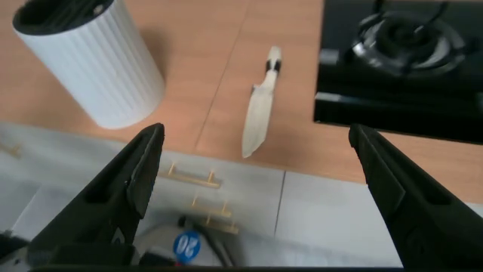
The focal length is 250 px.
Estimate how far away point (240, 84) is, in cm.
45.3
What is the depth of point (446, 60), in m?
0.433
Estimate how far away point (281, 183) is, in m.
0.436
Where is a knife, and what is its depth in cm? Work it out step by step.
Location: (260, 113)
Edges: (249, 100), (272, 104)
Size in pixels = √((272 - 249)² + (104 - 100)²) = 23 px
True size ≈ 3.9 cm
Depth = focal length × true size / size in pixels = 250 × 3.9 / 23 = 42.4 cm
